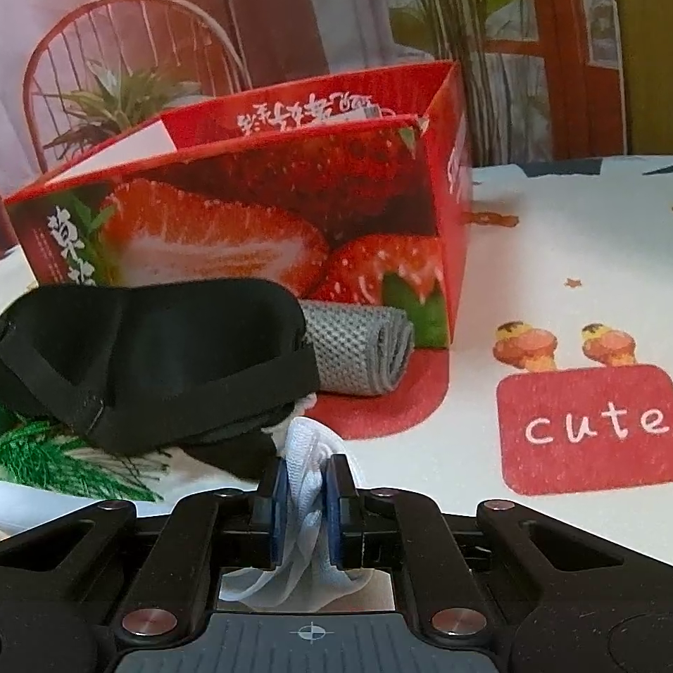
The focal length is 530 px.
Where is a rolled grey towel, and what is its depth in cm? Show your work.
Location: (366, 352)
Edge pixels: (350, 395), (359, 305)
Apparent size = √((359 − 350)² + (395 − 305)²) = 90 px
Actual size ≈ 4.5 cm
Depth = focal length × actual size / apparent size = 530 × 4.5 / 90 = 26.5 cm
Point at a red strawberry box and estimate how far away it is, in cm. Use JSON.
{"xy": [259, 219], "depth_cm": 27.3}
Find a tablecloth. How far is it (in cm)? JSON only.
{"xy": [598, 423], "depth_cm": 21.4}
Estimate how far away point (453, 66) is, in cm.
35.6
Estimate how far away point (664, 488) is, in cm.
17.5
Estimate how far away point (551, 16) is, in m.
0.510
